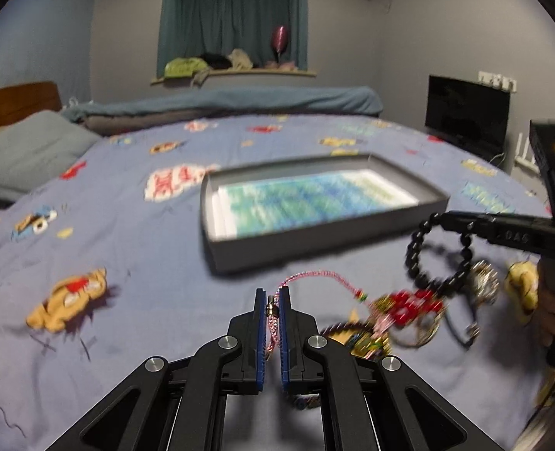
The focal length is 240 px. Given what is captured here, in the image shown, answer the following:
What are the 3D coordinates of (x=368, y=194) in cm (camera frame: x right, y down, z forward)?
(13.5, -4.7, 33.4)

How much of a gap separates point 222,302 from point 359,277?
0.12 metres

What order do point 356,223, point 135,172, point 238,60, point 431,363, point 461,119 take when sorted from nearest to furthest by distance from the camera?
1. point 431,363
2. point 356,223
3. point 135,172
4. point 461,119
5. point 238,60

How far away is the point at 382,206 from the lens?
305mm

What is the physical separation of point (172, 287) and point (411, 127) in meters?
2.23

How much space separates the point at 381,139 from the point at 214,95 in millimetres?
834

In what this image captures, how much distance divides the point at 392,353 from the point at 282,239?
12.9 centimetres

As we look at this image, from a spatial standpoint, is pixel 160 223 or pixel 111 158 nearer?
pixel 160 223

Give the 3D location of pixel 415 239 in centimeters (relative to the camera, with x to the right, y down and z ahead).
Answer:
(14.0, 1.3, 21.1)

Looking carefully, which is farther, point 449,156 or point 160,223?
point 449,156

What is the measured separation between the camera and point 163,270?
0.674 ft

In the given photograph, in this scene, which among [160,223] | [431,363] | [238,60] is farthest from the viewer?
[238,60]

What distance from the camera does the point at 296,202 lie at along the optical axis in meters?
0.32

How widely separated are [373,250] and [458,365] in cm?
14.0

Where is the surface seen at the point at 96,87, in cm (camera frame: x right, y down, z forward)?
(-173.9, -137.5, 150.9)

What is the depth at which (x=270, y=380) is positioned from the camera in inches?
4.83

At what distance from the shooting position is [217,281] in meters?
0.20

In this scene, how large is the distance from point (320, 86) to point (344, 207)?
2411 millimetres

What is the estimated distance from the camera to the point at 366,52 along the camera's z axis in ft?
6.61

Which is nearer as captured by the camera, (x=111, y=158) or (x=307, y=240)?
(x=307, y=240)

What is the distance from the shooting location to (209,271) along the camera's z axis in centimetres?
20.7

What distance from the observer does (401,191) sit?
1.123 feet

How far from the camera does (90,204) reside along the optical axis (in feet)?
1.05
